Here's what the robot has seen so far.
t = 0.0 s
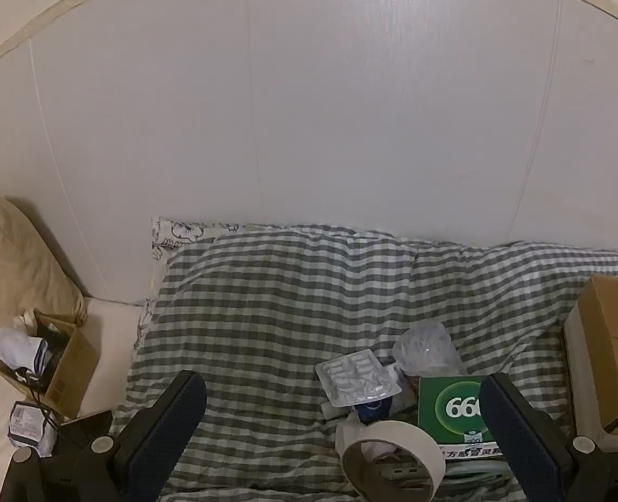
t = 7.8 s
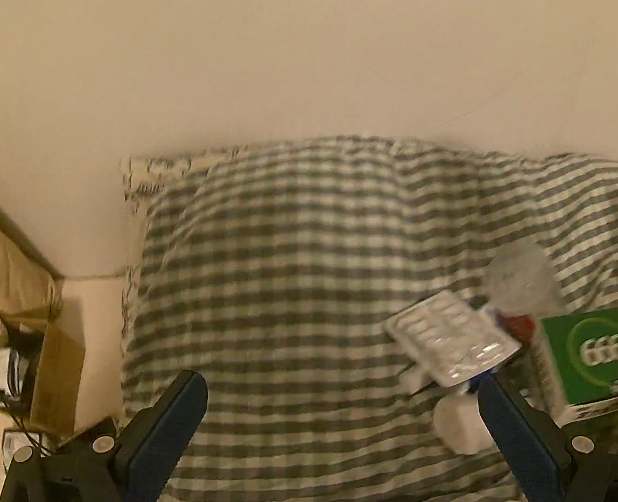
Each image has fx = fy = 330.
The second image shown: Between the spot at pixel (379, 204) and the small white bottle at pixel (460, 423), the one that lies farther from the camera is the spot at pixel (379, 204).
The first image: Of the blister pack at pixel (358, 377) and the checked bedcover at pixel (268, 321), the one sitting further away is the checked bedcover.
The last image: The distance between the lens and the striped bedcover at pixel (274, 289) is 26 cm.
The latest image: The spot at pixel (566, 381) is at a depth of 16 cm.
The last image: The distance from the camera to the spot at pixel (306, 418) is 23 cm.
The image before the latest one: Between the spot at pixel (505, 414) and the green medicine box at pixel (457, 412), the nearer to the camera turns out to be the spot at pixel (505, 414).
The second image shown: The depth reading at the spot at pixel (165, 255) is 28 cm.
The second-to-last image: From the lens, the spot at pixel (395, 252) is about 44 cm away.
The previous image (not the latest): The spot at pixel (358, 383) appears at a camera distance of 31 cm.
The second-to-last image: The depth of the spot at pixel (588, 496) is 3 cm.
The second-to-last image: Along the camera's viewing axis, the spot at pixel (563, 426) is 26 cm out.
